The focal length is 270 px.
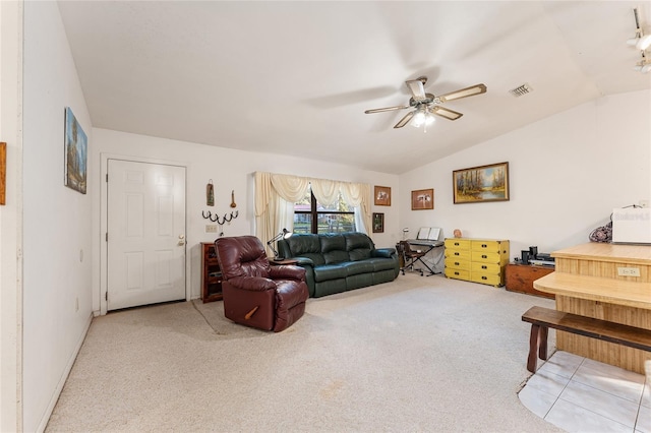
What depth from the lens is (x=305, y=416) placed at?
5.49ft

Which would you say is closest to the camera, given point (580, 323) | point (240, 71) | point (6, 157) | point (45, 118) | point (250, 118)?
point (6, 157)

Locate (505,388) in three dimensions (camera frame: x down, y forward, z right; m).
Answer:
(1.22, 1.94, 1.27)

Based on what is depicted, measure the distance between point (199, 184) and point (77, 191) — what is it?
5.76 feet

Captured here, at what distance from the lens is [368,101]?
353cm

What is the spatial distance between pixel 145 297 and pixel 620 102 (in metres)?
7.40

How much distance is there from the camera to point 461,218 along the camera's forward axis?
577 cm

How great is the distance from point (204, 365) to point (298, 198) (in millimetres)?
3245

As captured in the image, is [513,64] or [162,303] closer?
[513,64]

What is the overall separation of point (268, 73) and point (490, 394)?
3316mm

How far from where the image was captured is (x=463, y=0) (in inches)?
85.0

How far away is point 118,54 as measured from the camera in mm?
2342

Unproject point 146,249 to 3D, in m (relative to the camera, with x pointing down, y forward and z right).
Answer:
(0.46, 3.83, -2.50)

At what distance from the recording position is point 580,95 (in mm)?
4016

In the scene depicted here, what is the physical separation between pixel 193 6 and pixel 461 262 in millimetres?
5496

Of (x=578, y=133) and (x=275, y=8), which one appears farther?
(x=578, y=133)

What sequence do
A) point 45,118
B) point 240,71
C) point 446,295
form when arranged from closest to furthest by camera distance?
point 45,118 → point 240,71 → point 446,295

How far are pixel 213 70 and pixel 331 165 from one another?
3336 mm

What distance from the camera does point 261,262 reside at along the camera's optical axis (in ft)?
12.2

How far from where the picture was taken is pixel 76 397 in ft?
6.09

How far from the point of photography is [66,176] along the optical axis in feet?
6.88

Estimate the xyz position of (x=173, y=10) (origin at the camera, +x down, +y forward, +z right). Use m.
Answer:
(-1.49, 1.98, -1.10)

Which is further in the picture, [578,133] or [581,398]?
[578,133]
